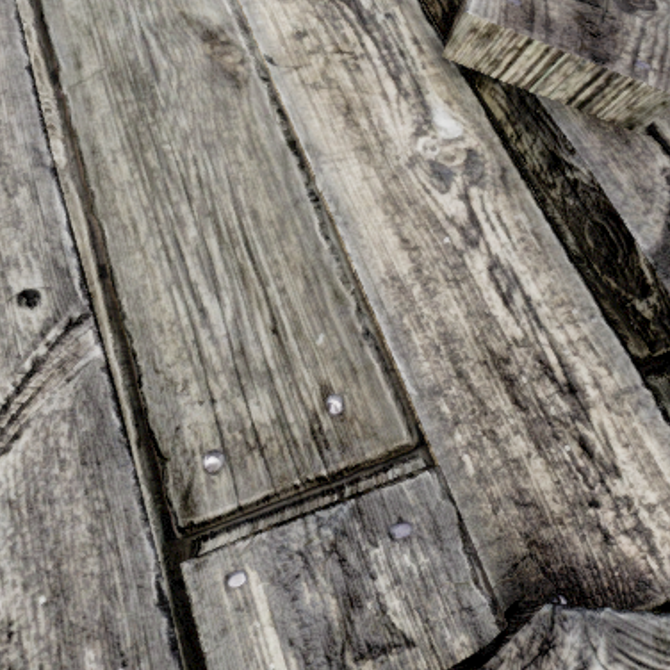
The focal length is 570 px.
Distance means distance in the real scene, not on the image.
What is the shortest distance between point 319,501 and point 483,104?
4.00 feet

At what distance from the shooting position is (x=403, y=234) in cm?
146

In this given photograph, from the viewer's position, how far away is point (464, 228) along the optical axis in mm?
1503

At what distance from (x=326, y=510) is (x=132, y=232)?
0.75 meters

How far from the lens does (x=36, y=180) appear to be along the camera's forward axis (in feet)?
4.05

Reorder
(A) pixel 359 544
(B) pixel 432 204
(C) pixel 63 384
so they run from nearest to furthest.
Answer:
(C) pixel 63 384, (A) pixel 359 544, (B) pixel 432 204

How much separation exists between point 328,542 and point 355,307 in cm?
51

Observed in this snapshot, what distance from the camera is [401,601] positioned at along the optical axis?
122 cm

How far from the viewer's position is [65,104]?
134 centimetres

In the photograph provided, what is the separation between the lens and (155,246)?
131 cm

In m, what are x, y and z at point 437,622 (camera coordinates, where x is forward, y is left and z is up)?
(1.22, -0.18, -0.53)

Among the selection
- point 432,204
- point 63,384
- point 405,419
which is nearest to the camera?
point 63,384

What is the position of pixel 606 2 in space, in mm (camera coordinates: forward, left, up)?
(1532, -735, 910)

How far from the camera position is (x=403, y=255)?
1444mm

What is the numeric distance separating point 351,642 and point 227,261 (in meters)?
0.81

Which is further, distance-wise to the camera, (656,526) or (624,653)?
(656,526)

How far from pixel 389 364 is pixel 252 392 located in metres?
0.33

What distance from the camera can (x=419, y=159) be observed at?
153cm

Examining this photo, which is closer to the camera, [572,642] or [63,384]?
[63,384]

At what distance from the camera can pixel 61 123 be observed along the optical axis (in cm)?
133

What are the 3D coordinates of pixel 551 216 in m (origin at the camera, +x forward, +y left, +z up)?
(1.63, -0.59, 0.34)

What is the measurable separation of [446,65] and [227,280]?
0.95 m

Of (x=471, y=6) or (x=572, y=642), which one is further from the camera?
(x=471, y=6)
